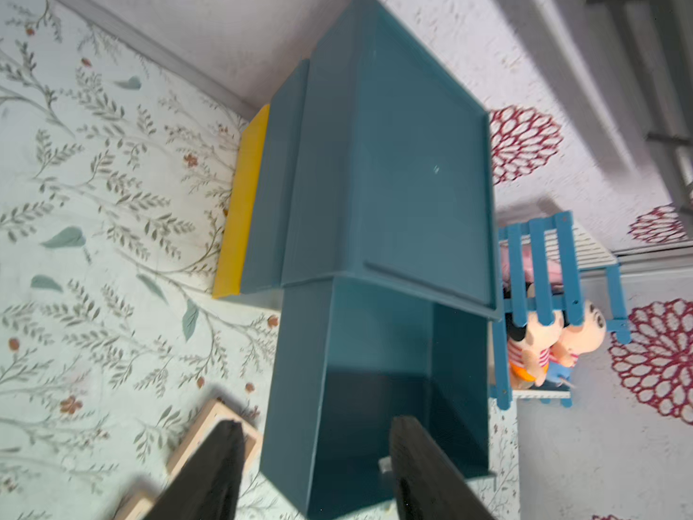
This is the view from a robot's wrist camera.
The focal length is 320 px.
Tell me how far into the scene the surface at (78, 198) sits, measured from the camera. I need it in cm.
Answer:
Approximately 27.4 cm
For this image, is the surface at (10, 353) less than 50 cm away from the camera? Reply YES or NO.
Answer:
YES
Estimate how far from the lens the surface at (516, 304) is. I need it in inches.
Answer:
Approximately 22.4 in
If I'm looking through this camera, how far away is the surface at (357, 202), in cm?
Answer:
Approximately 19.8 cm
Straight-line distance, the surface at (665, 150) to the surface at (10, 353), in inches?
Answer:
Approximately 22.0 in
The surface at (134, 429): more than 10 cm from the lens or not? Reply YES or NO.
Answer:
YES
